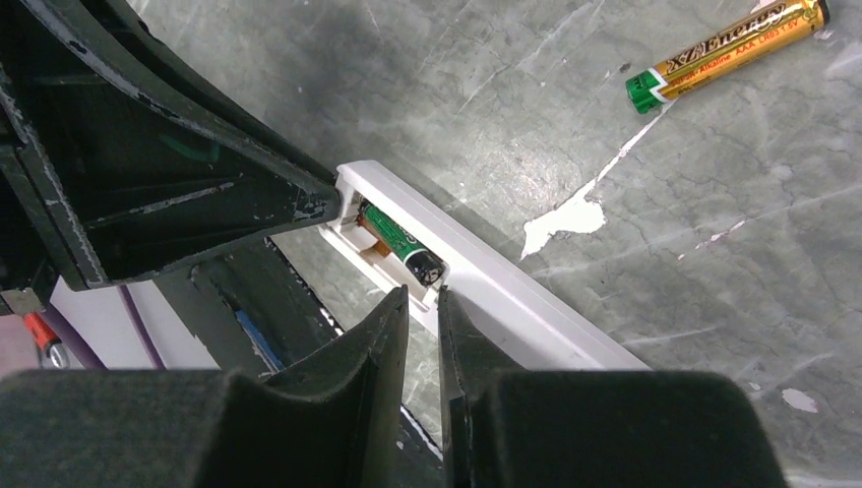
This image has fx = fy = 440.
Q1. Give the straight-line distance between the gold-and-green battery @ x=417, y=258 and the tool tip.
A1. 1.4cm

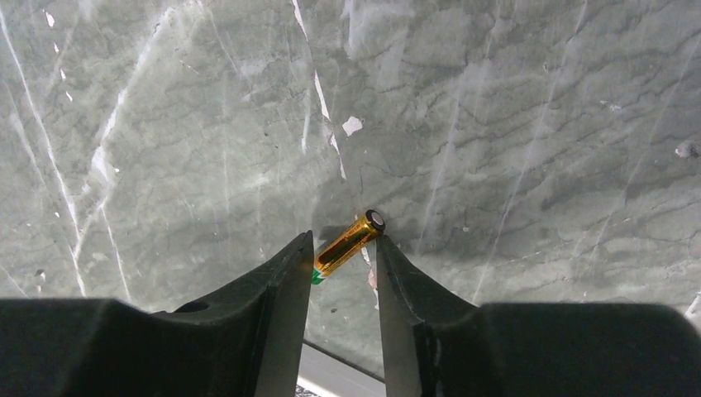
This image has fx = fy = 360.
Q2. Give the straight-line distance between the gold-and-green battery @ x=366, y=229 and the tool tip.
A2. 1.1cm

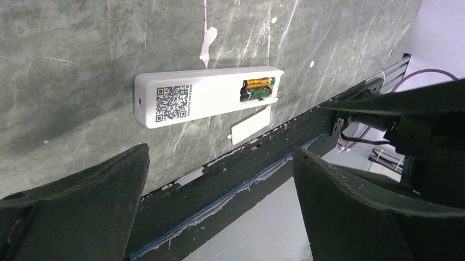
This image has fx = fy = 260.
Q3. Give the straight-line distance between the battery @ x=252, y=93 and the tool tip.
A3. 10.4cm

